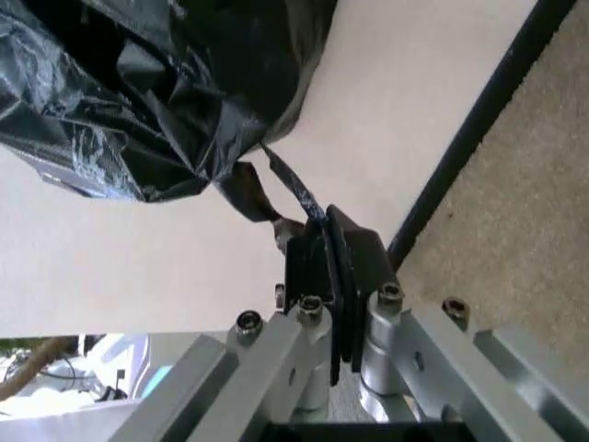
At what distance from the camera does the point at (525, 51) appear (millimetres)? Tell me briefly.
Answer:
418 millimetres, roughly.
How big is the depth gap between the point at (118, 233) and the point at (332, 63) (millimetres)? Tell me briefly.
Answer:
Roughly 68 millimetres.
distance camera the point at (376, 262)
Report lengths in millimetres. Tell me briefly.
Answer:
Depth: 109 millimetres.
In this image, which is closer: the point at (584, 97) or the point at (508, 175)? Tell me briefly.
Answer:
Going with the point at (584, 97).
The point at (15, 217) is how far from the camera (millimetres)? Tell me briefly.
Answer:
Roughly 384 millimetres.
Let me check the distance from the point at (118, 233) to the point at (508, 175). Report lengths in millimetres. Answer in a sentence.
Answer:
The distance is about 596 millimetres.
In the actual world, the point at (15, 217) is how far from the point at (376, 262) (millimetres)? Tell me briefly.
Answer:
Estimated: 479 millimetres.
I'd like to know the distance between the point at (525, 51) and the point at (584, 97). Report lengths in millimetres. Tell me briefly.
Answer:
86 millimetres or so.
